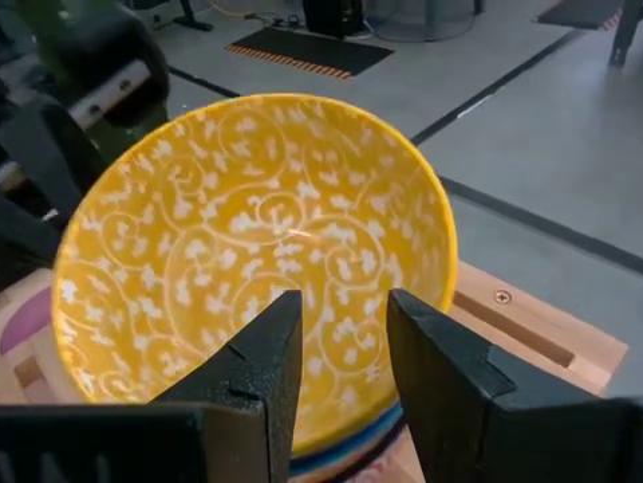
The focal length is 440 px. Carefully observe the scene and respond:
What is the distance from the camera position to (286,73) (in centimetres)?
308.2

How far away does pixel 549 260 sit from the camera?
1.498 m

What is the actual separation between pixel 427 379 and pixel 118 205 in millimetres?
123

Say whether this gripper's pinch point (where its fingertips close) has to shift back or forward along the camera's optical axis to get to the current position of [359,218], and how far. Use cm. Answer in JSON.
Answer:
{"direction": "forward", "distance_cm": 5.9}

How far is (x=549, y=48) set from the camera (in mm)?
2615

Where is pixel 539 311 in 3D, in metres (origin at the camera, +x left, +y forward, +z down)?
(-0.108, 0.218, 0.035)

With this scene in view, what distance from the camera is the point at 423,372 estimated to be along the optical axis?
0.273ft

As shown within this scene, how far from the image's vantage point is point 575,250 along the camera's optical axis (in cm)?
151.2

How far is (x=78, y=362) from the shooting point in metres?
0.126

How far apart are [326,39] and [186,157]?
11.811 ft

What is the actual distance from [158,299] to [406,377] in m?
0.107

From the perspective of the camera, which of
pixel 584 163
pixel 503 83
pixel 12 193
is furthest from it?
pixel 503 83

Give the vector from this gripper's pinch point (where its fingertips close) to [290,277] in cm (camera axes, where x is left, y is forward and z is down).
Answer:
(2.1, 6.3, -0.4)

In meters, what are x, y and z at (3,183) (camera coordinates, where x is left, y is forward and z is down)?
(0.146, 0.196, -0.027)

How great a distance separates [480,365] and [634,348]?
4.822 feet

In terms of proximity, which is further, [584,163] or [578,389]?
[584,163]

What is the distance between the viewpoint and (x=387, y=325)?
4.18 inches

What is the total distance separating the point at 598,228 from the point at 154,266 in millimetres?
1745

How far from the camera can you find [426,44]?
117.38 inches

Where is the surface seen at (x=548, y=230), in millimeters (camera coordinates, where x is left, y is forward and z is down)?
(-823, 1599, -41)

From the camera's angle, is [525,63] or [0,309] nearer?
[0,309]

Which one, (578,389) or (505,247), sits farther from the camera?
(505,247)

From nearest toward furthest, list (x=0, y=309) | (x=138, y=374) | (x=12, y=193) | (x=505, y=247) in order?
1. (x=138, y=374)
2. (x=12, y=193)
3. (x=0, y=309)
4. (x=505, y=247)

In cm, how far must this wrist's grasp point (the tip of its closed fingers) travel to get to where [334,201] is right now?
7.2

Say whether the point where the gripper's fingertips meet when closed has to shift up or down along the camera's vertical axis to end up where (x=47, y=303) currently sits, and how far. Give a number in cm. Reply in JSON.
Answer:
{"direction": "down", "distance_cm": 5.2}

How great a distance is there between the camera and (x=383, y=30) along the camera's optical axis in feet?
10.789

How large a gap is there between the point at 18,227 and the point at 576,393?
192 mm
